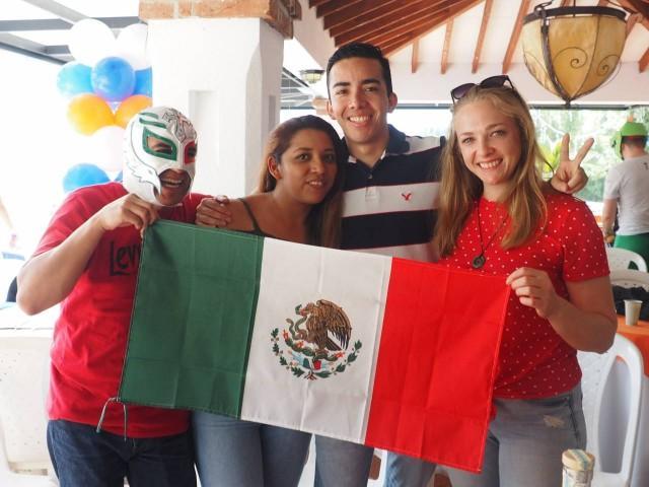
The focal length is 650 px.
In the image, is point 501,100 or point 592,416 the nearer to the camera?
point 501,100

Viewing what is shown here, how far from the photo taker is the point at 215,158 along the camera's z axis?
3.67 m

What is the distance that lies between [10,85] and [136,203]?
19.2ft

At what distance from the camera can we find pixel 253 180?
3639 mm

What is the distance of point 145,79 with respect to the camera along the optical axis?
4359 millimetres

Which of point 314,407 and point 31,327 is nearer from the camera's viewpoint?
point 314,407

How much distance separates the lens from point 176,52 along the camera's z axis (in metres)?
3.59

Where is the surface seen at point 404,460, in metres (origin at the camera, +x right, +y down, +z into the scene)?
(0.24, 0.66, 1.97)

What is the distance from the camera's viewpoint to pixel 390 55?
1077 cm

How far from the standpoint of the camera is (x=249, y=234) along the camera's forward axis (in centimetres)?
174

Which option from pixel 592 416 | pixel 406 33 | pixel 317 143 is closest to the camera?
pixel 317 143

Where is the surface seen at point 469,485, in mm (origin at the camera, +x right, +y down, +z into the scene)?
(402, 672, 1794)

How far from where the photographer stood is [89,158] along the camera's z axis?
14.1ft

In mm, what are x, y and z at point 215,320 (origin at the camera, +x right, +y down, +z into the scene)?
(-298, 209, 1765)

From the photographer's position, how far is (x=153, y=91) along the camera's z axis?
3.66 m

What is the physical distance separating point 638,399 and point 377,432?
1.19 metres

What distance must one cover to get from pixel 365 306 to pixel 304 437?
1.54 ft

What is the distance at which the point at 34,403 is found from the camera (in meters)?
2.67

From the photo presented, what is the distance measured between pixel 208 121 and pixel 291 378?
2240 millimetres

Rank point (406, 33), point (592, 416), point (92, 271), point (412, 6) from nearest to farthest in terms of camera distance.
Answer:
1. point (92, 271)
2. point (592, 416)
3. point (412, 6)
4. point (406, 33)

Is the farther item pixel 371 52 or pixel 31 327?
pixel 31 327

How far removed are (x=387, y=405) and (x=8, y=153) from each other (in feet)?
21.3

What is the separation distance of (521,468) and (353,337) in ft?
1.77
